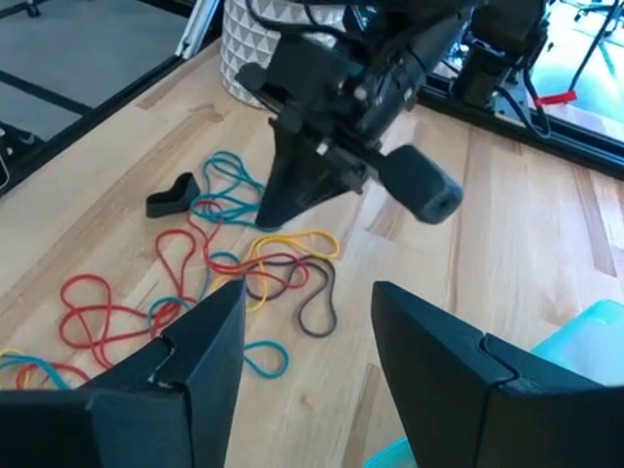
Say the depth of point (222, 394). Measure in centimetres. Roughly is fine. about 8 centimetres
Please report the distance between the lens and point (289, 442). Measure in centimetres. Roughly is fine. about 26 centimetres
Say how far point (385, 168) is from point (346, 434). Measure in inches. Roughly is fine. about 7 inches
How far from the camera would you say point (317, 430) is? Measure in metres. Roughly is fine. about 0.27 metres
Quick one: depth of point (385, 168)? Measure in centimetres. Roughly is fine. about 26 centimetres
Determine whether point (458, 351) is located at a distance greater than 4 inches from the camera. nope
